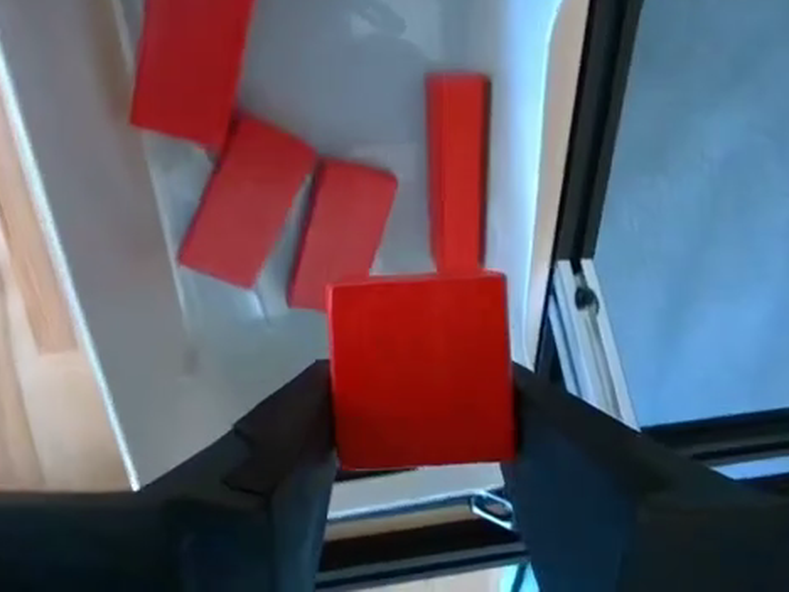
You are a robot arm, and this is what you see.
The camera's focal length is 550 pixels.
Prompt: Say the white bin near (68, 238) is blown rightward. Does it drift toward the middle or the edge of the image? Return JSON.
Response: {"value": "the middle"}

Prompt: Which side of the photo is the white bin near (68, 238) not on, left or right? Return JSON.
Response: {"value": "right"}

